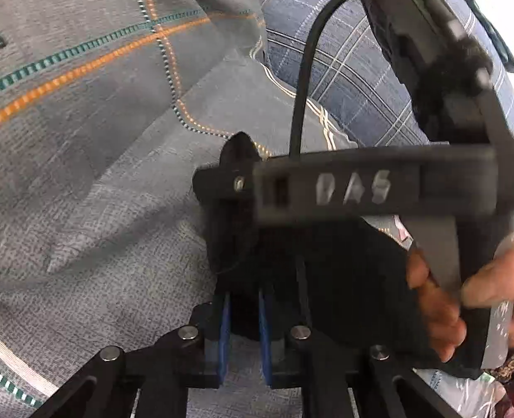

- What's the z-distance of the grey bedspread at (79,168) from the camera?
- 9.4 centimeters
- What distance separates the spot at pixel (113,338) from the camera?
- 8.3 centimeters
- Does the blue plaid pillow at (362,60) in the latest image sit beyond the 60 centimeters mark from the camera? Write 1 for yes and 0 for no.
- 0
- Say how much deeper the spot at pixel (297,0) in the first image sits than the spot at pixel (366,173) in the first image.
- 23.5 centimeters
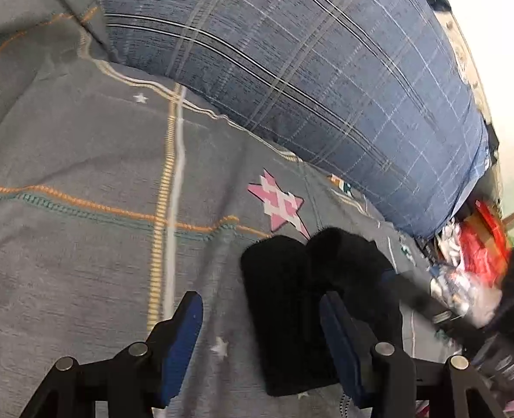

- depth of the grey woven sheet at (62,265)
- 13.5 centimeters
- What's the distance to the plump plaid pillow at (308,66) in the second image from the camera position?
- 37.4 centimeters
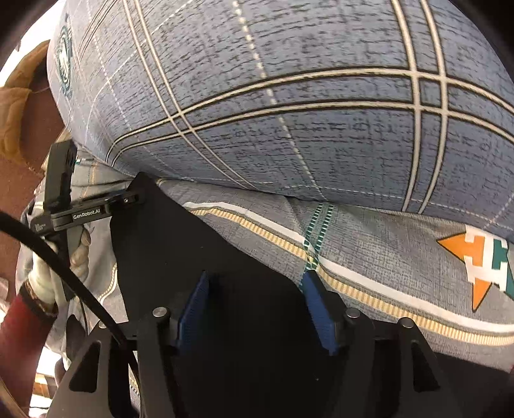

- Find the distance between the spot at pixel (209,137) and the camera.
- 12.4 centimeters
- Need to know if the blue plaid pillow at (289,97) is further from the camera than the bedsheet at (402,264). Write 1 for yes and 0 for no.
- 0
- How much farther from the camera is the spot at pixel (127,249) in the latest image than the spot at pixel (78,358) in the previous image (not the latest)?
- 9.4 centimeters
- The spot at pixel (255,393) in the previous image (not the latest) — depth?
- 17.0 centimeters
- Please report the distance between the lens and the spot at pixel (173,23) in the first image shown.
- 14.3 centimeters
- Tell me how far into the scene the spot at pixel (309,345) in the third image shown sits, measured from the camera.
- 10.2 centimeters
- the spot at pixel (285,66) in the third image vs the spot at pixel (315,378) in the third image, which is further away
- the spot at pixel (315,378) in the third image
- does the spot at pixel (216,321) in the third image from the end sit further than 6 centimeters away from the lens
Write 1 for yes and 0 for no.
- 1
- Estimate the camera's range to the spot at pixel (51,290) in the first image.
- 7.3 centimeters
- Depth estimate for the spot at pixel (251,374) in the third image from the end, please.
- 10.9 centimeters
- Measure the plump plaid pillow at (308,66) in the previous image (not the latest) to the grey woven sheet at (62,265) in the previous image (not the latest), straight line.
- 40.7 centimeters
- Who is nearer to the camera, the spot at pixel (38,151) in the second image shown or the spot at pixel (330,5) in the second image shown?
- the spot at pixel (38,151) in the second image shown
